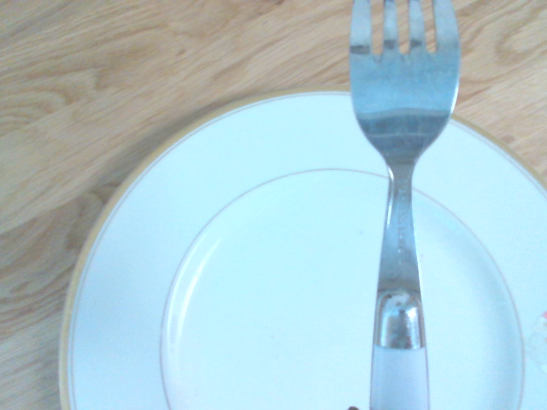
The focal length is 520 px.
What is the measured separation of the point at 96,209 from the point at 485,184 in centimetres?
19.6

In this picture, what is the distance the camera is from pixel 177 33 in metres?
0.29

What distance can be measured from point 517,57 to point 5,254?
0.962ft

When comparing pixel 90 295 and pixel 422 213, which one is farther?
pixel 422 213

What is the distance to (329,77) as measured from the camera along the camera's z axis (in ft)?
0.95

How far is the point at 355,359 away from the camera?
0.25 metres

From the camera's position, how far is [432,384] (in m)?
0.24

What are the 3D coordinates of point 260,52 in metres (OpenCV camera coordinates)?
(-0.008, -0.083, 0.293)

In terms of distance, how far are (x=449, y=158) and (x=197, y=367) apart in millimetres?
158

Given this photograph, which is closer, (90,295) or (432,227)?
(90,295)

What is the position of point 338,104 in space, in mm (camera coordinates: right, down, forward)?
(32, -48, 262)

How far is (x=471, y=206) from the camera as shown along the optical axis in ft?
0.84

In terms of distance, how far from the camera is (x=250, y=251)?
256 millimetres

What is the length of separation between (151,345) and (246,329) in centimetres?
4.4

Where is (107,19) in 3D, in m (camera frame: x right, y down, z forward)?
(-0.095, -0.103, 0.296)

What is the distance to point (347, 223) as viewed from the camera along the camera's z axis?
261 millimetres

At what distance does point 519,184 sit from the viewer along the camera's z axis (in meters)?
0.25

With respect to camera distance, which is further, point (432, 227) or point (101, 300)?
point (432, 227)

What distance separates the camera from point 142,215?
0.810ft

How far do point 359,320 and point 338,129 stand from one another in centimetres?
9.5

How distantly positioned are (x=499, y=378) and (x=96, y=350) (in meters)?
0.18
